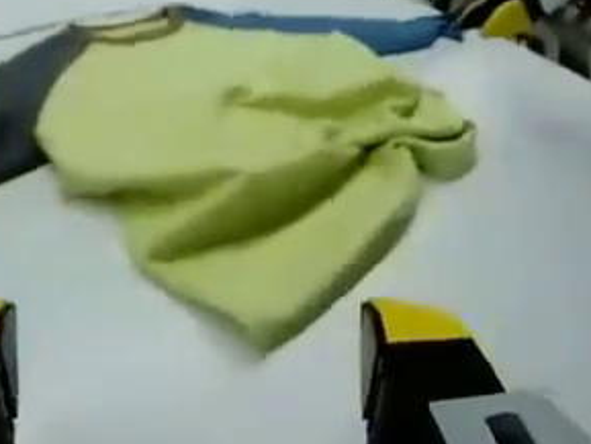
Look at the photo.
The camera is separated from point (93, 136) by 238 millimetres.
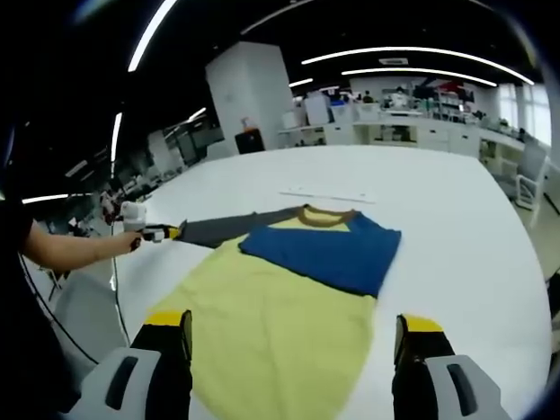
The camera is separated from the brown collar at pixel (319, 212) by 432 millimetres.
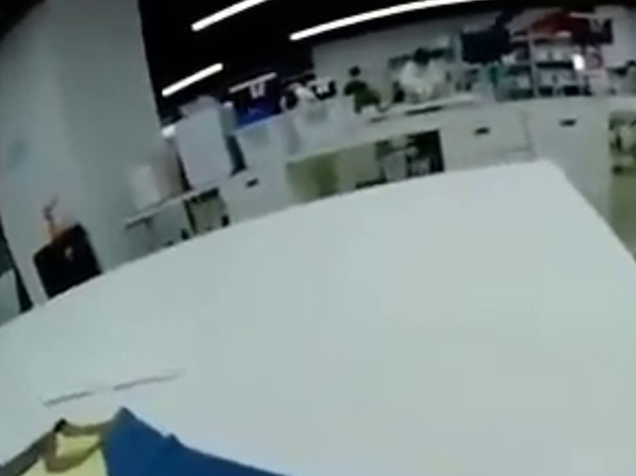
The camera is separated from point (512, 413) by 239 millimetres.
